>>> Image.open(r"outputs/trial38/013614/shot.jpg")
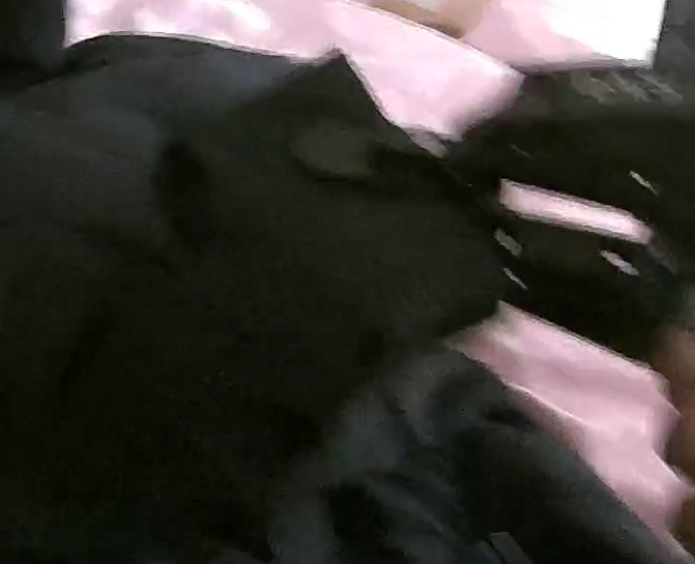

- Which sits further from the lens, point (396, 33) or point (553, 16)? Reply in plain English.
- Seen from the camera, of point (553, 16) and point (396, 33) the further one is point (553, 16).
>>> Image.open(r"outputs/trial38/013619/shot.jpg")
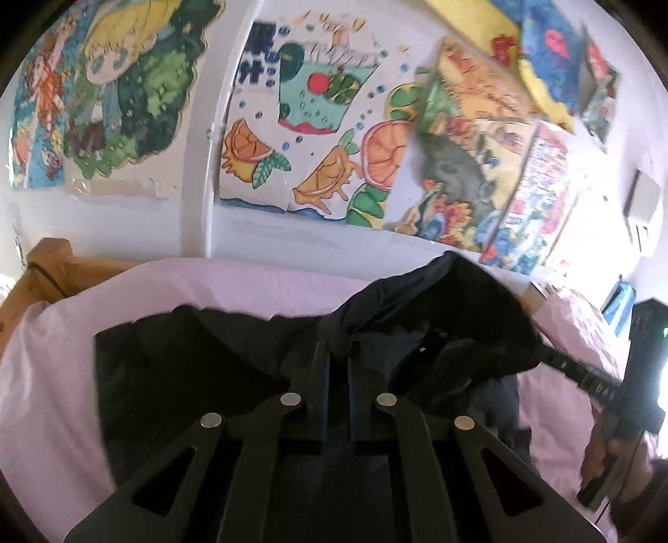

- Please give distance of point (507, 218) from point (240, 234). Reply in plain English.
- In the real scene, point (507, 218) and point (240, 234) are separated by 53.1 centimeters, point to point.
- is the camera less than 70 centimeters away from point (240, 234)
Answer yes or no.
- yes
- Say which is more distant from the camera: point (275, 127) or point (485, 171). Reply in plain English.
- Of point (275, 127) and point (485, 171), the camera is farther from point (485, 171).
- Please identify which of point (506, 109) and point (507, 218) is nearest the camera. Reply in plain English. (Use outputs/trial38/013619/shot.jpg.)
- Of point (506, 109) and point (507, 218), the camera is closer to point (506, 109).
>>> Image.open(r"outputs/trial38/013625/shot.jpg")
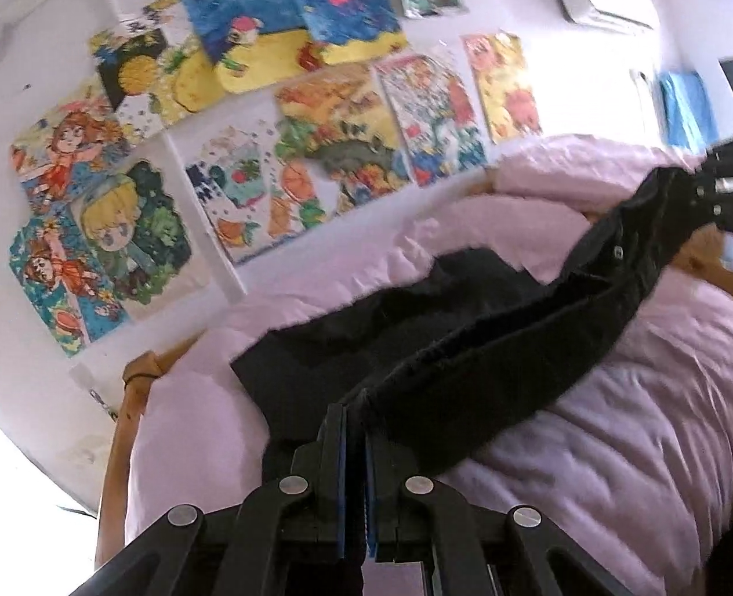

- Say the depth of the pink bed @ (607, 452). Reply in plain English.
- From where the picture was taken, the pink bed @ (607, 452) is about 27.1 centimeters away.
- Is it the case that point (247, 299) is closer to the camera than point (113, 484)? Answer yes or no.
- no
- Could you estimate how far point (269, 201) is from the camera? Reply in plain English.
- The range from the camera to point (269, 201) is 80.4 centimeters.
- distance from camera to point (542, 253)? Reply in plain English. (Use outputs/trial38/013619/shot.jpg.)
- From the look of it, point (542, 253) is 55.3 centimeters from the camera.
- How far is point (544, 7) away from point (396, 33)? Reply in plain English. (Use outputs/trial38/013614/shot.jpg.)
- The 3D distance between point (544, 7) and point (396, 33) comes to 19.1 centimeters.
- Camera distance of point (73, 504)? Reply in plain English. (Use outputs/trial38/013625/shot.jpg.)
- Point (73, 504) lies at roughly 82.2 centimeters from the camera.
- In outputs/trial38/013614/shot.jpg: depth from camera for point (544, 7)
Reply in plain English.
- Point (544, 7) has a depth from the camera of 53.5 centimeters.
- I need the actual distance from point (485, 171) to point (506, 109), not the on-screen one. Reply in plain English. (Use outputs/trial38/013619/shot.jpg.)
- The actual distance between point (485, 171) and point (506, 109) is close to 13.5 centimeters.
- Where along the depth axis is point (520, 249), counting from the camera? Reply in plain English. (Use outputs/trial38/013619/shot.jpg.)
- The range from the camera to point (520, 249) is 52.4 centimeters.
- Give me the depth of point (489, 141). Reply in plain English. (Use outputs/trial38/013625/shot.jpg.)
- From the lens, point (489, 141) is about 98.0 centimeters away.
